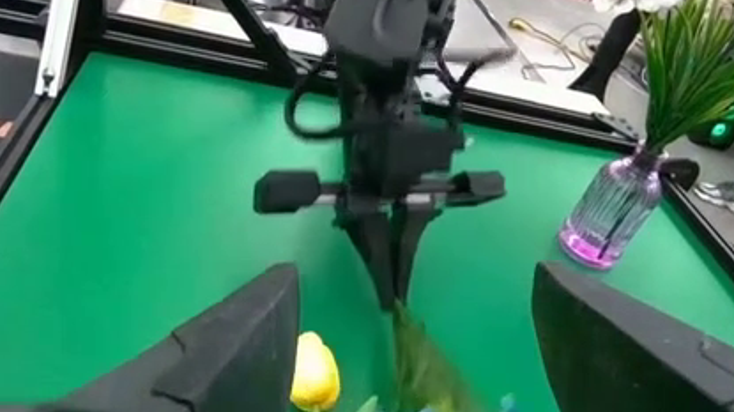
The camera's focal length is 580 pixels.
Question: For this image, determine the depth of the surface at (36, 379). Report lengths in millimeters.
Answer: 338 mm.

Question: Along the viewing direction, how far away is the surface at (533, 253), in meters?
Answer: 0.570 m.

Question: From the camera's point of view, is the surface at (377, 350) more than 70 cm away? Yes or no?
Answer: No.

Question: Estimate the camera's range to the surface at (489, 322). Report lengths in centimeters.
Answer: 48.0 cm.

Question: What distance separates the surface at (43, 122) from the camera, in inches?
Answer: 21.1 in.

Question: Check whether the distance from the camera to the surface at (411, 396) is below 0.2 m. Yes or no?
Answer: No.

